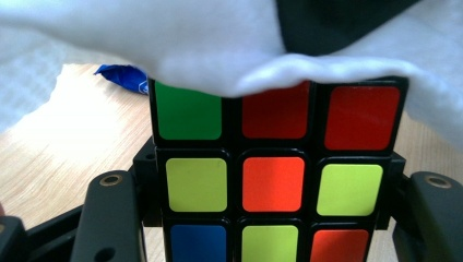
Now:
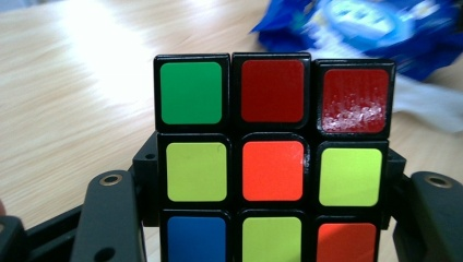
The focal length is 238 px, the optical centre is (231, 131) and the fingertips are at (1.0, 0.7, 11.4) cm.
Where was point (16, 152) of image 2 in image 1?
out of view
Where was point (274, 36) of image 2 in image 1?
[119, 73]
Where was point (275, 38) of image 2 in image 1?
[121, 74]
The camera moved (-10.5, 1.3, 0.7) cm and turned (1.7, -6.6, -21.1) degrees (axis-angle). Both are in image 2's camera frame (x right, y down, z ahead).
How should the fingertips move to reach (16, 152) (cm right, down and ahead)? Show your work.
In image 1: out of view, so can't triangulate
Depth by eye ≈ 17.0 cm
Right of the camera = (x - centre x) · depth / focal length = (16 - 231) · 17.0 / 238 = -15.4 cm
Down from the camera = (y - centre y) · depth / focal length = (152 - 131) · 17.0 / 238 = 1.5 cm
Offset = (right, down, depth) - fingertips = (-15.4, 1.5, 17.0) - (1.0, 0.7, 11.4) = (-16.4, 0.8, 5.6) cm
Between the fingers? no
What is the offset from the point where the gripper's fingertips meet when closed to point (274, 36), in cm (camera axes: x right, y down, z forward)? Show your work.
In image 1: (119, 73)
Lens distortion: small
Corrected for the turn = (119, 73) rotated by (-1.7, 6.6, 21.1) degrees = (176, 53)
Parallax in x = 176 - 274 = -98 px
Pixels from centre = 176 - 231 = -55 px
Depth = (focal length · move right - pixels from centre · move ahead) / parallax = (238 · (-10.5) - (-55) · 0.7) / (-98) = (-2499 - (-38.5)) / (-98) = -2460.5 / (-98) = 25.1 cm
Right of the camera = (x - centre x) · depth / focal length = (274 - 231) · 25.1 / 238 = 4.5 cm
Down from the camera = (y - centre y) · depth / focal length = (36 - 131) · 25.1 / 238 = -10.0 cm
Offset = (right, down, depth) - fingertips = (4.5, -10.0, 25.1) - (1.0, 0.7, 11.4) = (3.5, -10.7, 13.7) cm
Between the fingers? no
